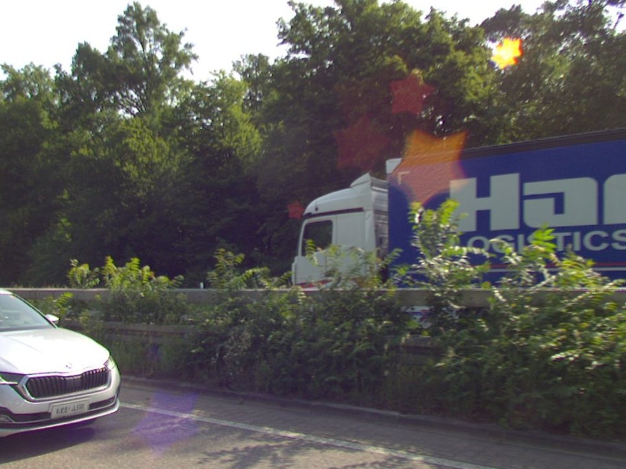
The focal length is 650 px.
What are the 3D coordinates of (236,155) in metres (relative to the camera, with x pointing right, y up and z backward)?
(-5.83, 5.80, -48.86)

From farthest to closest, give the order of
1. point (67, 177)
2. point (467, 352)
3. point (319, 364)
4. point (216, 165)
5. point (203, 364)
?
1. point (67, 177)
2. point (216, 165)
3. point (203, 364)
4. point (319, 364)
5. point (467, 352)

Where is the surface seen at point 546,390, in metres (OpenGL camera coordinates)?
(2.03, -1.35, -6.02)

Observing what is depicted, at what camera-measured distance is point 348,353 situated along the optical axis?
7.13m

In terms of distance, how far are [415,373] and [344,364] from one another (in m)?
0.81

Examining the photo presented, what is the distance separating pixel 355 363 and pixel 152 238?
48469 millimetres

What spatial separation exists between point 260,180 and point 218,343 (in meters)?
40.3

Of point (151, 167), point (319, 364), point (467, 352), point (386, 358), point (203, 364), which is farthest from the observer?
point (151, 167)

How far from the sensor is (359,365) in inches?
286

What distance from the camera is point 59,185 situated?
6001 cm

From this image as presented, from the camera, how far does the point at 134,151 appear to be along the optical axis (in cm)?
5014

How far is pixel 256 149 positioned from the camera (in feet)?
162

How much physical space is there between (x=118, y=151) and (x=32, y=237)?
17625 mm

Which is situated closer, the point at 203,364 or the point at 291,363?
the point at 291,363

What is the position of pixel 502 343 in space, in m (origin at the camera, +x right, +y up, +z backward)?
(1.87, -1.07, -6.81)

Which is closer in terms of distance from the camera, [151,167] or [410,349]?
[410,349]

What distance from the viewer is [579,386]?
5881mm

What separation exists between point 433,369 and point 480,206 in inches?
370

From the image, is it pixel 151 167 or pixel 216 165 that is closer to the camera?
pixel 216 165

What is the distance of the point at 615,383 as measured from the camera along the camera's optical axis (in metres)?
5.74

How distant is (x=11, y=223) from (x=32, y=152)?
26.8 ft

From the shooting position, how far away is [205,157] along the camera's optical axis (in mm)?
46993

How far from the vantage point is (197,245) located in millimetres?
46975
